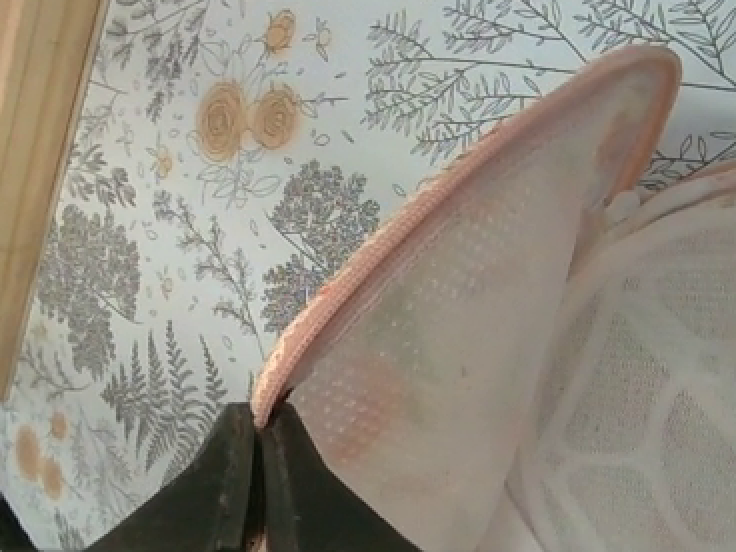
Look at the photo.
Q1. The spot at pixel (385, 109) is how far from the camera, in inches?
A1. About 12.6 in.

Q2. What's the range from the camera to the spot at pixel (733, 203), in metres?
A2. About 0.235 m.

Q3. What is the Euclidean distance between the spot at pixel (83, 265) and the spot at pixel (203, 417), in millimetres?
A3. About 150 mm.

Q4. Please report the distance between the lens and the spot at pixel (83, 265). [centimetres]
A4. About 48.1 cm.

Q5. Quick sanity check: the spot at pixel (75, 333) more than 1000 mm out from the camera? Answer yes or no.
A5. No.

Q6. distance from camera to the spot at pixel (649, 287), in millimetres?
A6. About 251 mm.

